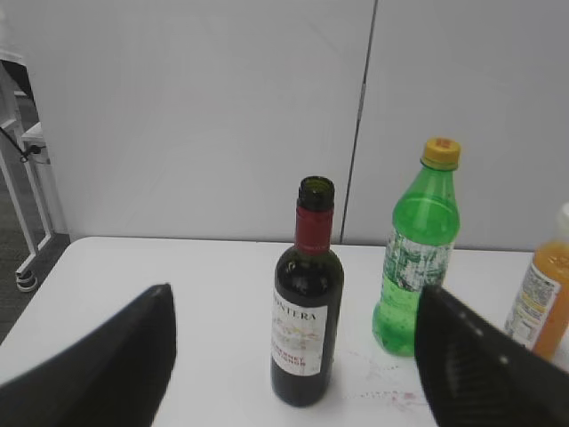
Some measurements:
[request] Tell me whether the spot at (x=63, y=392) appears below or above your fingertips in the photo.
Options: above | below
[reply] below
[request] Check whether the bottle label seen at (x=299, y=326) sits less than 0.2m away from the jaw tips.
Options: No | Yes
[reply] No
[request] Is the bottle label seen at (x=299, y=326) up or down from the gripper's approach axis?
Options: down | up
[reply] down
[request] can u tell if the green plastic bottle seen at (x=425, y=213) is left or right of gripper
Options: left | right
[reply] right
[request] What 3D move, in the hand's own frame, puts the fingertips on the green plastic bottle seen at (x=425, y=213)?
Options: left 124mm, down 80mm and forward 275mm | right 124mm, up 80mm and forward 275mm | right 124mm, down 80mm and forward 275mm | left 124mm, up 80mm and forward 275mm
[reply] right 124mm, down 80mm and forward 275mm
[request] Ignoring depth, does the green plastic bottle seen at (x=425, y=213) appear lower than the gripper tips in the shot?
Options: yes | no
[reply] no
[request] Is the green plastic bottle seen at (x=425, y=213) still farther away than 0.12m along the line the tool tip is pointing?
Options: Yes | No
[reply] Yes
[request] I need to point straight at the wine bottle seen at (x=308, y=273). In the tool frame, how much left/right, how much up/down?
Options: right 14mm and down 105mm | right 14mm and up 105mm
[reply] right 14mm and down 105mm
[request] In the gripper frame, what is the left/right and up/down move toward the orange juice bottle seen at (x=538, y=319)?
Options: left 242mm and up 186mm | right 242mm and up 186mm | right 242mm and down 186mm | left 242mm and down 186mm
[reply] right 242mm and down 186mm
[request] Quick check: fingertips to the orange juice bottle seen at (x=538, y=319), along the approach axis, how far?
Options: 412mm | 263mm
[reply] 263mm
